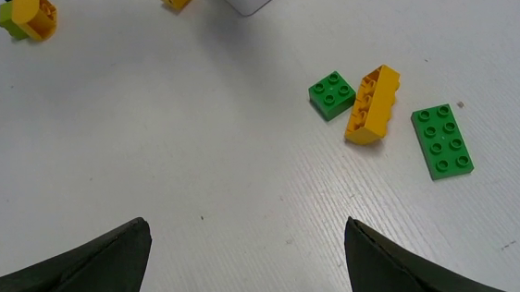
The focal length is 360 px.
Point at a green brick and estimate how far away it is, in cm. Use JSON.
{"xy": [445, 153], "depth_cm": 30.2}
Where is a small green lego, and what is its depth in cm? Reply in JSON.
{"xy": [332, 96], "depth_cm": 32.8}
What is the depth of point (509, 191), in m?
0.290
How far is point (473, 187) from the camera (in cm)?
29.7
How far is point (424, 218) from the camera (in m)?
0.297
